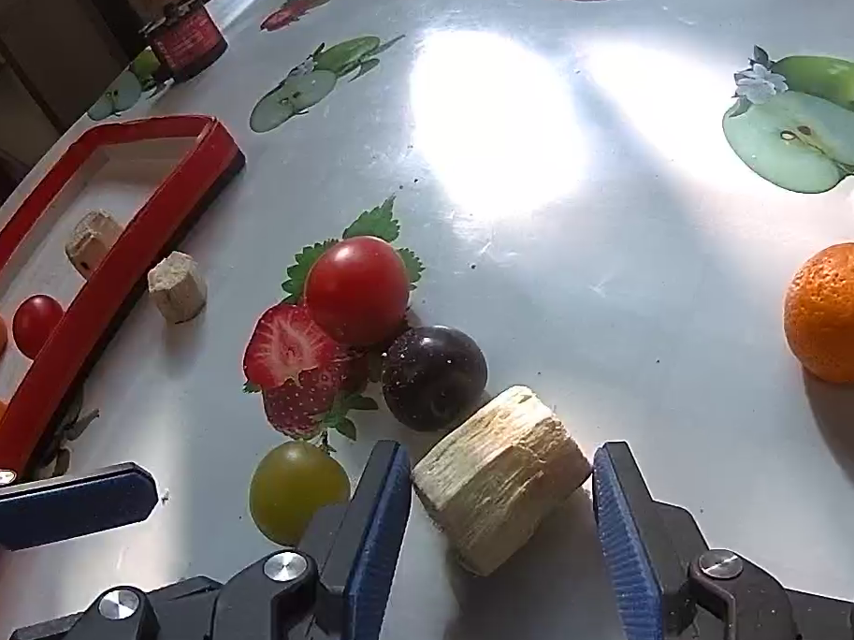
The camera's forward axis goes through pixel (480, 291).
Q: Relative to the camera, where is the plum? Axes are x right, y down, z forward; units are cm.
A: (-1.5, 1.7, 14.0)
